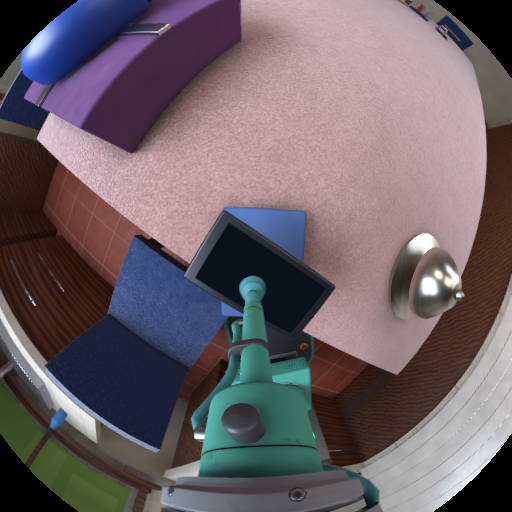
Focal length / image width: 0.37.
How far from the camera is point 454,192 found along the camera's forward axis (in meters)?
0.361

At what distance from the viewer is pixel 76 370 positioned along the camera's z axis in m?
0.348

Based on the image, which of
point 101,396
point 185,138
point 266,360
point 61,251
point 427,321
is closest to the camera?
point 266,360

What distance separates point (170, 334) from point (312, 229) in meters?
0.729

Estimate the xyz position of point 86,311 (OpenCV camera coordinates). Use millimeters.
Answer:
(-1070, 350, 804)

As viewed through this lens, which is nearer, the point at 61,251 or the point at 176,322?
the point at 176,322

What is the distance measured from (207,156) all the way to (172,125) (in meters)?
0.124

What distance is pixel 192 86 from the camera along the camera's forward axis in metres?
0.296

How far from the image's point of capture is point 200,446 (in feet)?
1.958

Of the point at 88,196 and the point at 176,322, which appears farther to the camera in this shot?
the point at 88,196

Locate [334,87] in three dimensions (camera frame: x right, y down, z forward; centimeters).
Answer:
(19.6, -42.2, 30.5)

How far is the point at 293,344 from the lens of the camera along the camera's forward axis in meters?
1.012

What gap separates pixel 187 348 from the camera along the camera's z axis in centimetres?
73.9

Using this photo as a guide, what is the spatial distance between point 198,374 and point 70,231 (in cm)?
170.9

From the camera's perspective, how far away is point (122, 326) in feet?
2.282

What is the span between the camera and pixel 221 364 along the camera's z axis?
1250 millimetres

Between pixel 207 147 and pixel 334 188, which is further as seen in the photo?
pixel 334 188

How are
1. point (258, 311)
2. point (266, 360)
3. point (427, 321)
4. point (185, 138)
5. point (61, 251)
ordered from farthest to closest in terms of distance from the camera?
point (61, 251), point (427, 321), point (185, 138), point (258, 311), point (266, 360)

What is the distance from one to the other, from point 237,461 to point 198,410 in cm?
4.6

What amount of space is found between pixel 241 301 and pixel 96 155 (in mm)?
516

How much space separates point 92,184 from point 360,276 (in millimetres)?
709

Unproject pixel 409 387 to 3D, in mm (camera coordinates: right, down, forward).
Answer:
(1228, 1052, 870)

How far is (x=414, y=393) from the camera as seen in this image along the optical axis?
31.20 inches
